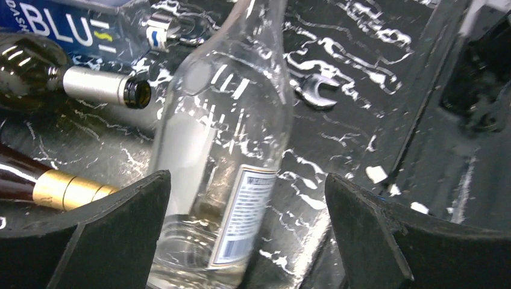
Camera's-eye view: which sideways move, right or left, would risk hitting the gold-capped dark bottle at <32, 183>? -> left
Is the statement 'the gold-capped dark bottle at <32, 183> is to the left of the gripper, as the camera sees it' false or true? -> true
